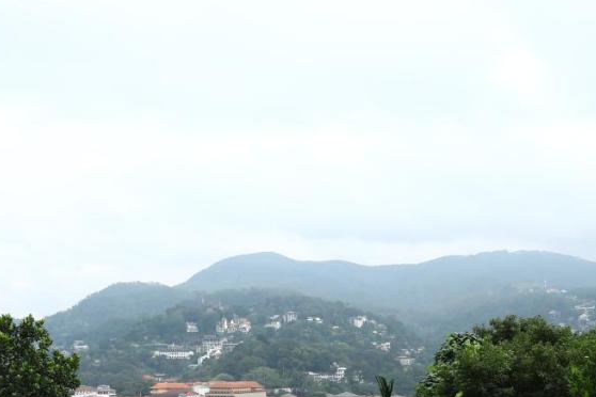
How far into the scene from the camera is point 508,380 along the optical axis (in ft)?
39.0

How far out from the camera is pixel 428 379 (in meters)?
13.4

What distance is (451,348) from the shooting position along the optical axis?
1463 cm

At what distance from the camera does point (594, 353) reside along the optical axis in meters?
9.82

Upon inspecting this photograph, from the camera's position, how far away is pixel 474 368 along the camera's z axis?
1161 cm

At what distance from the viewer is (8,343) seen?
11938 mm

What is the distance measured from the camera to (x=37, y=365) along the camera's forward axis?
1195 cm

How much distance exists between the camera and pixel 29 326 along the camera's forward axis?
12196 mm
